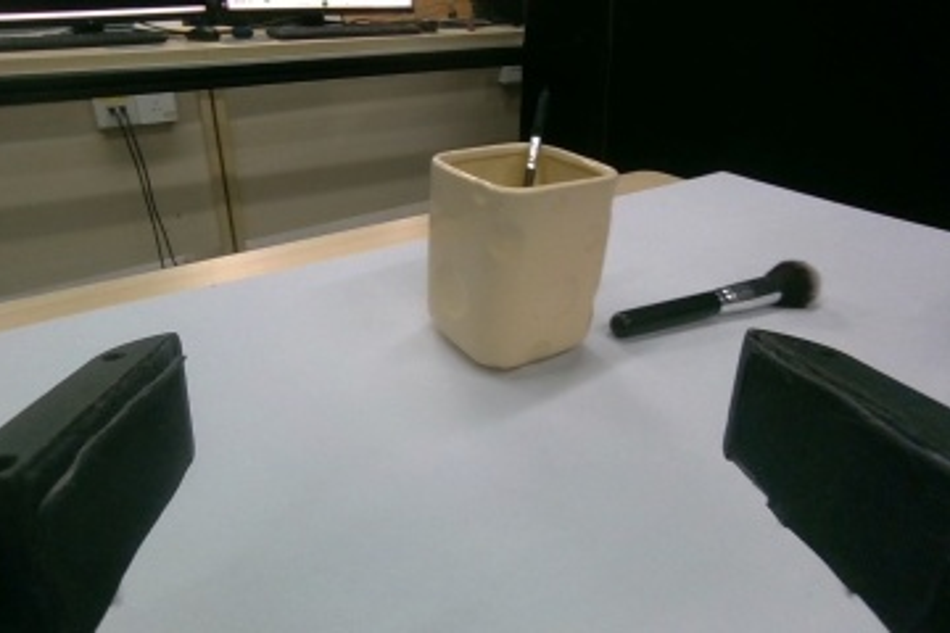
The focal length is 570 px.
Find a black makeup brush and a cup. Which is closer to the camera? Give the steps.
Black makeup brush: at (787, 286), depth ≈ 38.4 cm
Cup: at (515, 233), depth ≈ 27.9 cm
Comparison: 27.9 < 38.4
Answer: cup
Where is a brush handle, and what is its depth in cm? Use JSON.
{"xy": [682, 309], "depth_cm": 36.5}
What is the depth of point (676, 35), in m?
1.233
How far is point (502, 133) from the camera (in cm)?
190.9
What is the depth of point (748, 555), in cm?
22.4
